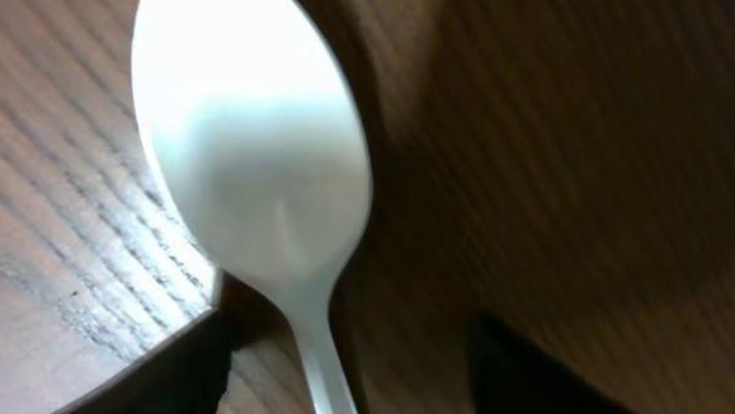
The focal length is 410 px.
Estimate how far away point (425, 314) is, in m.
0.096
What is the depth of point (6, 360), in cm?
9.7
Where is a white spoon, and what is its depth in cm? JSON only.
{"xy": [249, 123], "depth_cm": 7.4}
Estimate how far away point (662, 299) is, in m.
0.097
